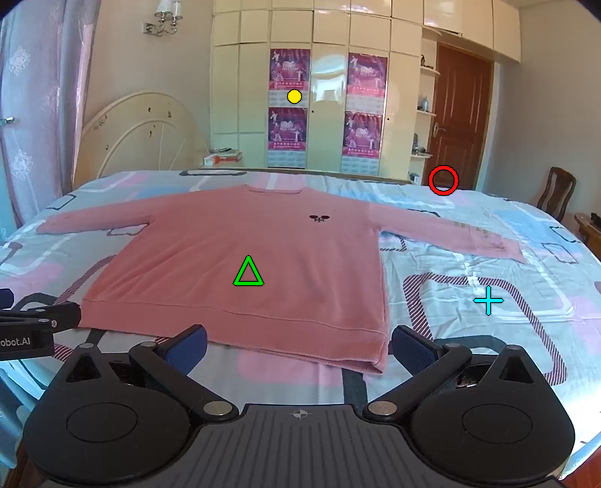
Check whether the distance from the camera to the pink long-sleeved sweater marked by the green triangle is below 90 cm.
yep
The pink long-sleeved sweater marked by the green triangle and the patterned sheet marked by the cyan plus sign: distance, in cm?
around 38.6 cm
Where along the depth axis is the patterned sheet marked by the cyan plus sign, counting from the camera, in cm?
around 37.5 cm
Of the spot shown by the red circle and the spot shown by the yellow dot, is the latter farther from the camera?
nope
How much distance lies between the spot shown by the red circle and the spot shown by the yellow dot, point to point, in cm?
around 211.0 cm
